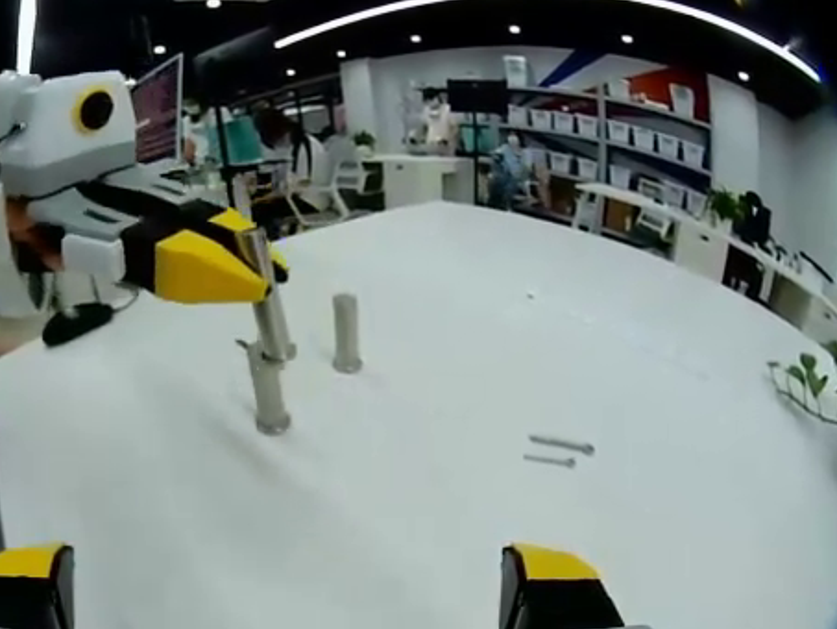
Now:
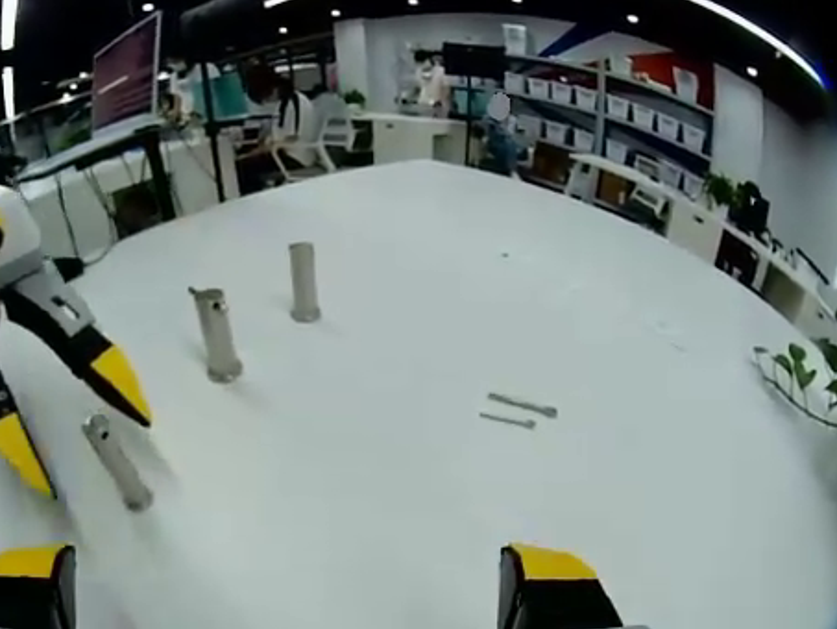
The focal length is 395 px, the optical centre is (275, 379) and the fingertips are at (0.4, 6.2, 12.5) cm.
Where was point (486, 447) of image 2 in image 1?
[528, 488]
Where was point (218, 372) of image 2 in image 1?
[267, 424]
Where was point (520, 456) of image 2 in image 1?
[560, 494]
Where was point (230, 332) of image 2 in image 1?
[278, 384]
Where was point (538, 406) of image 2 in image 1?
[576, 444]
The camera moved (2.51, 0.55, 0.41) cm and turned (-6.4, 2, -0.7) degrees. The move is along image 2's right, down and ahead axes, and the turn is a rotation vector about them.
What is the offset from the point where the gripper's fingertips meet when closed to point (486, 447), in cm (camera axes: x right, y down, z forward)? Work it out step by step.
In image 1: (528, 488)
Lens distortion: too large to triangulate
Depth by eye ≈ 20.9 cm
Right of the camera ≈ 12.6 cm
Down from the camera ≈ 4.0 cm
Offset = (right, down, depth) - fingertips = (12.6, 4.0, 20.9) - (0.4, 6.2, 12.5) = (12.2, -2.2, 8.4) cm
Between the fingers? no
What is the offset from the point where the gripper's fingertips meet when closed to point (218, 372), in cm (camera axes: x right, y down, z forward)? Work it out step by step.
In image 1: (267, 424)
Lens distortion: small
Without the rotation = (267, 424) rotated by (6.4, -2, 0.7) degrees = (253, 380)
Parallax in x = 253 - 218 = 35 px
Pixels from centre = 253 - 275 = -22 px
Depth = (focal length * move right - pixels from centre * move ahead) / parallax = (395 * 2.51 - (-22) * 0.41) / 35 = (991.45 - (-9.02)) / 35 = 1000.47 / 35 = 28.6 cm
Right of the camera = (x - centre x) * depth / focal length = (218 - 275) * 28.6 / 395 = -4.1 cm
Down from the camera = (y - centre y) * depth / focal length = (372 - 379) * 28.6 / 395 = -0.5 cm
Offset = (right, down, depth) - fingertips = (-4.1, -0.5, 28.6) - (0.4, 6.2, 12.5) = (-4.5, -6.7, 16.1) cm
Between the fingers? no
